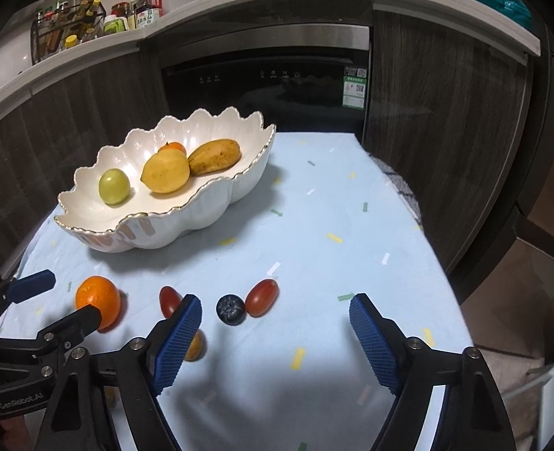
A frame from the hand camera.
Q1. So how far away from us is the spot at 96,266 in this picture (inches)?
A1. ~7.5in

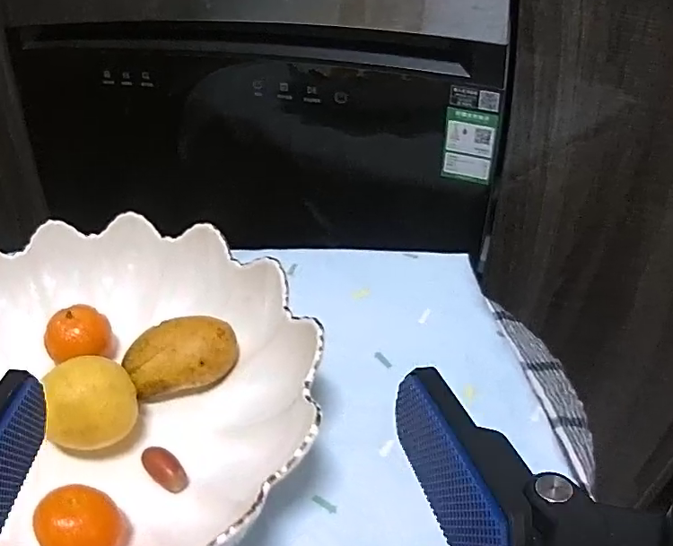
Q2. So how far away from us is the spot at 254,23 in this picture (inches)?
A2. ~18.1in

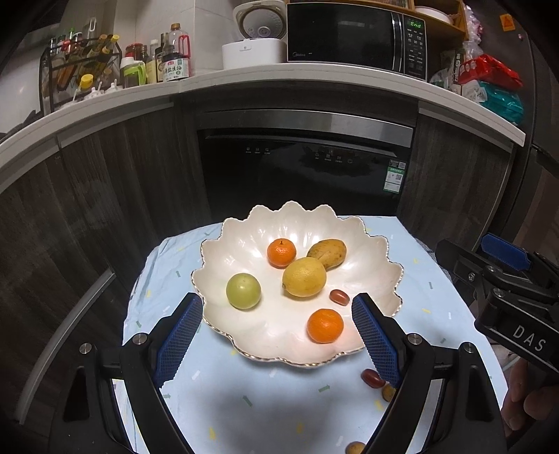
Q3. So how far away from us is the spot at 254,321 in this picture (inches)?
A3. ~10.7in

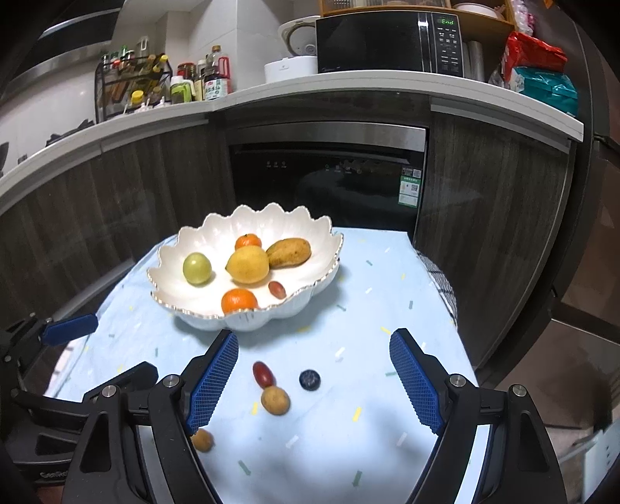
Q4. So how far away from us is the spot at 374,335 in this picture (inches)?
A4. ~10.5in

